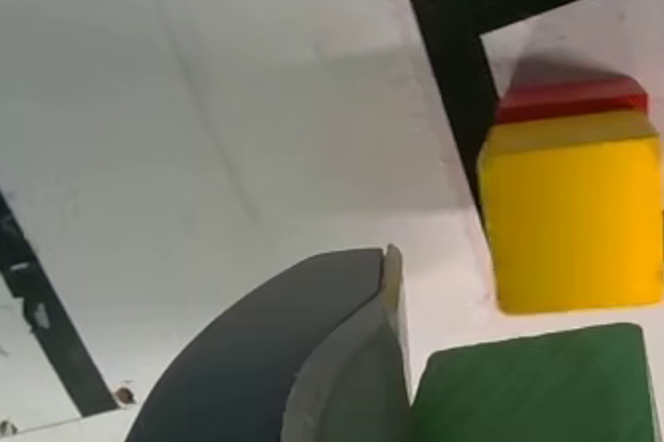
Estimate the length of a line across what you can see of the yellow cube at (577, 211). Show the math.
True size ≈ 4.1 cm
Edge pixels: (484, 218), (662, 206)
Size in pixels = √((662 − 484)² + (218 − 206)²) = 178 px
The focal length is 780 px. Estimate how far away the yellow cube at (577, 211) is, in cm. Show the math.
Distance = focal length × true size ÷ size in pixels = 780 × 4.1 ÷ 178 = 18.0 cm
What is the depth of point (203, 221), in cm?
28.5
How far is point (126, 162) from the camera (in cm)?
28.0
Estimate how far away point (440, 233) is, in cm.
27.1
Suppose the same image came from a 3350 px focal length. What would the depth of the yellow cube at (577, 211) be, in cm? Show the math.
Distance = focal length × true size ÷ size in pixels = 3350 × 4.1 ÷ 178 = 77.2 cm
